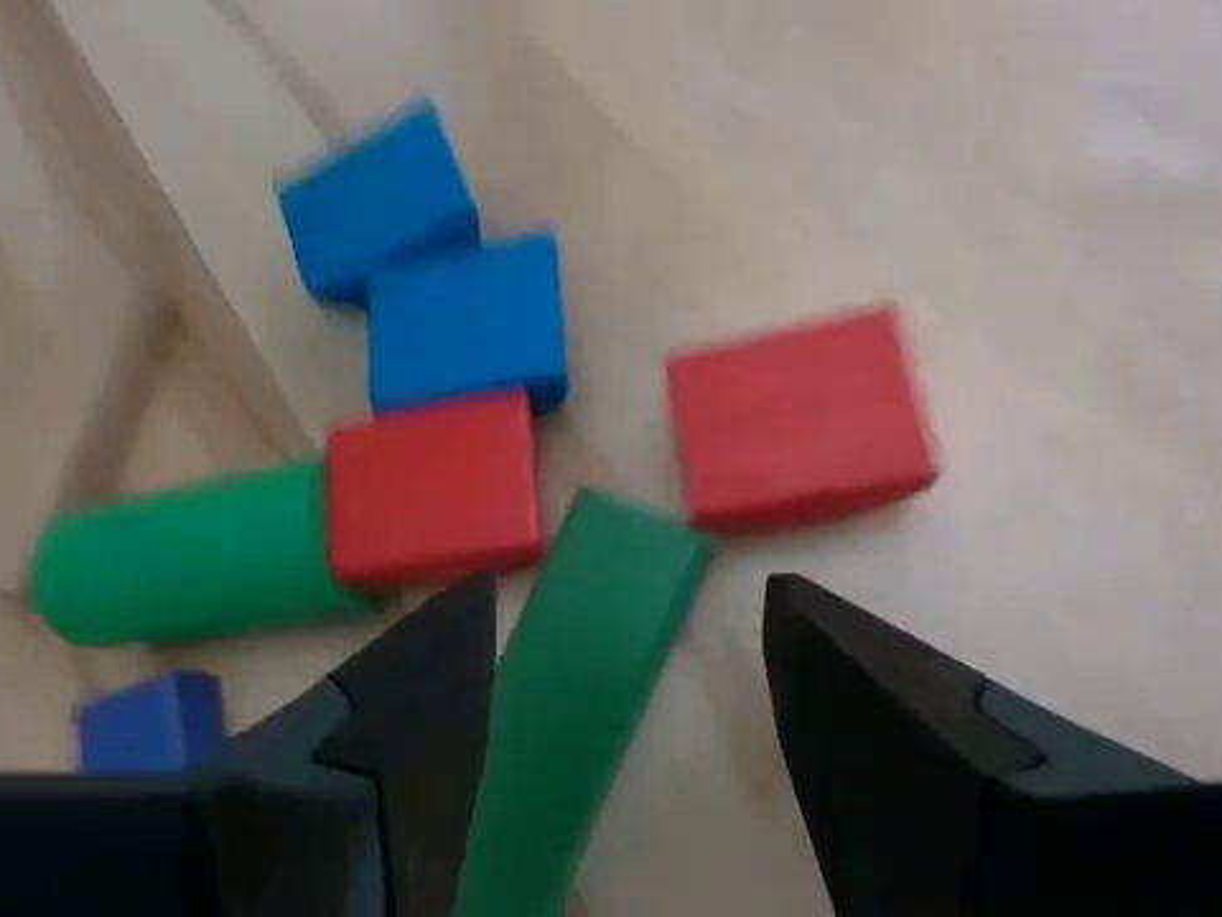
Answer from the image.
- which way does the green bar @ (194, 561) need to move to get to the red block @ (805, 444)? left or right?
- Right
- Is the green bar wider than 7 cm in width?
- Nope
